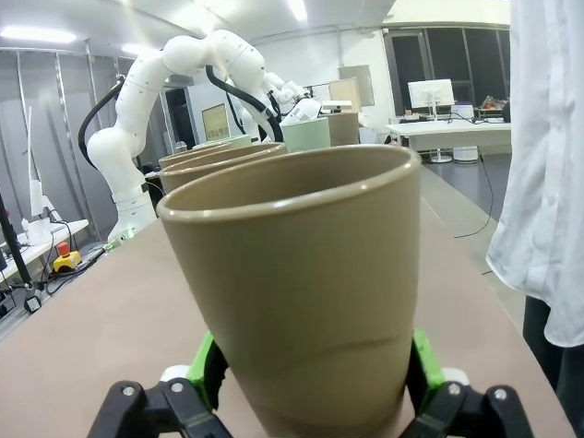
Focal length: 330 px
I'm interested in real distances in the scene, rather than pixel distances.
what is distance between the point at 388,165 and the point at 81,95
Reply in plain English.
Roughly 4.54 metres.
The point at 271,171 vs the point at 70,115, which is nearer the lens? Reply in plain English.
The nearer one is the point at 271,171.
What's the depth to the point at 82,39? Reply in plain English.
I'd say 3.24 metres.
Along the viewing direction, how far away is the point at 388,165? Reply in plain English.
Somewhere near 0.10 metres.
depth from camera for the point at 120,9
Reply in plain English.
That's 2.94 metres.
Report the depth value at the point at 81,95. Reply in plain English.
Somewhere near 3.39 metres.
